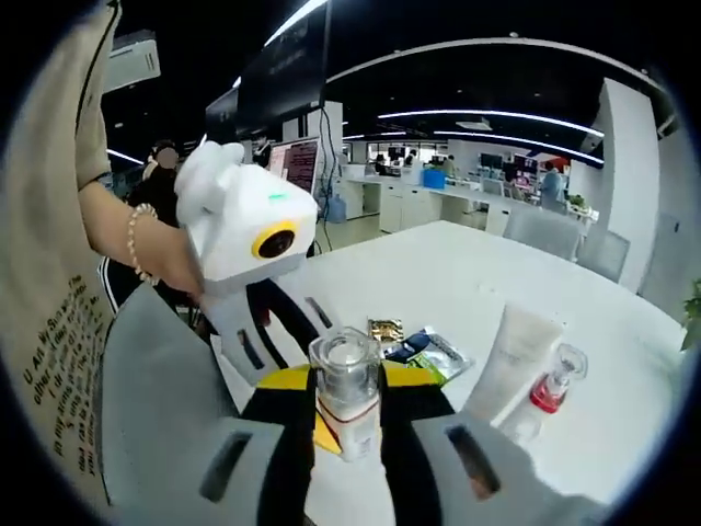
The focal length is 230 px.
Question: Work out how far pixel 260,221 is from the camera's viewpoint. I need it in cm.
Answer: 10.3

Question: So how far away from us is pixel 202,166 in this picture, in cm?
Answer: 9.3

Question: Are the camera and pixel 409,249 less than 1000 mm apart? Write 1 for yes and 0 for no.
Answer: 1

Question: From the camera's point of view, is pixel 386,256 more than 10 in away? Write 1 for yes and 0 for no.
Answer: 1

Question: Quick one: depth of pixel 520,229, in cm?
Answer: 95.3

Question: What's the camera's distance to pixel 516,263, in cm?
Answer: 65.0

